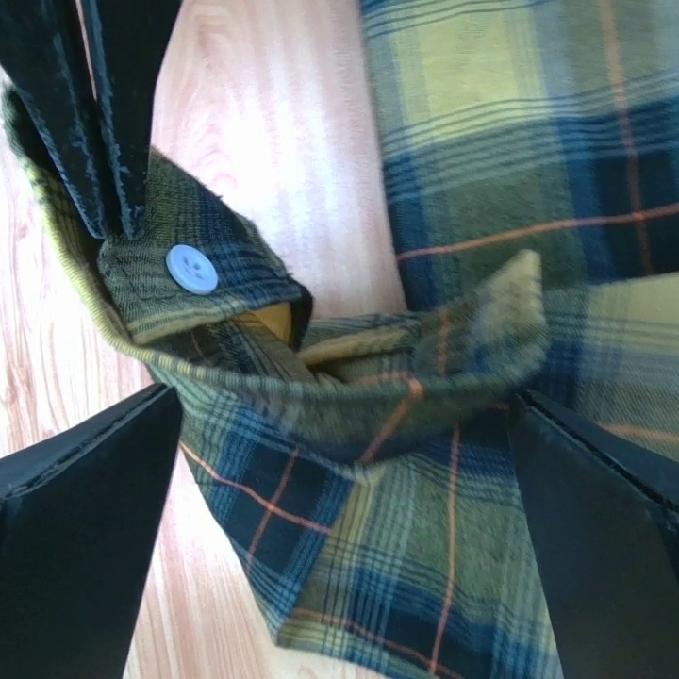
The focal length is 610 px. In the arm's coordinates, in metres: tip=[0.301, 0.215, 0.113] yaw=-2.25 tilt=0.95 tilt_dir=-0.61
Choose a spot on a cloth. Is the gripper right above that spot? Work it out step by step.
Cloth: pixel (666, 161)
Going straight down, the gripper lands at: (339, 407)
Error right in the image ≈ 0.107 m
Error up in the image ≈ 0.080 m
Image right, in the arm's axes = (cos(yaw), sin(yaw)) = (cos(-2.25), sin(-2.25)) = (-0.628, -0.778)
Image up, in the arm's axes = (-sin(yaw), cos(yaw)) = (0.778, -0.628)
Move = error right × image right + error up × image up = 0.107 × (-0.628, -0.778) + 0.080 × (0.778, -0.628) = (-0.005, -0.133) m
Target = tip + move = (0.301, 0.215) + (-0.005, -0.133) = (0.296, 0.082) m
Length of the move = √((-0.005)² + (-0.133)²) = 0.133 m
Lined up (within 0.02 m)? 0.133 ≥ 0.02, so no
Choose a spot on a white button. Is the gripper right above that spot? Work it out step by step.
White button: pixel (188, 265)
Going straight down, the gripper lands at: (339, 407)
Error right in the image ≈ -0.031 m
Error up in the image ≈ 0.032 m
Image right, in the arm's axes = (cos(yaw), sin(yaw)) = (cos(-2.25), sin(-2.25)) = (-0.628, -0.778)
Image up, in the arm's axes = (-sin(yaw), cos(yaw)) = (0.778, -0.628)
Move = error right × image right + error up × image up = -0.031 × (-0.628, -0.778) + 0.032 × (0.778, -0.628) = (0.044, 0.004) m
Target = tip + move = (0.301, 0.215) + (0.044, 0.004) = (0.345, 0.219) m
Length of the move = √(0.044² + 0.004²) = 0.044 m
Lined up (within 0.02 m)? 0.044 ≥ 0.02, so no
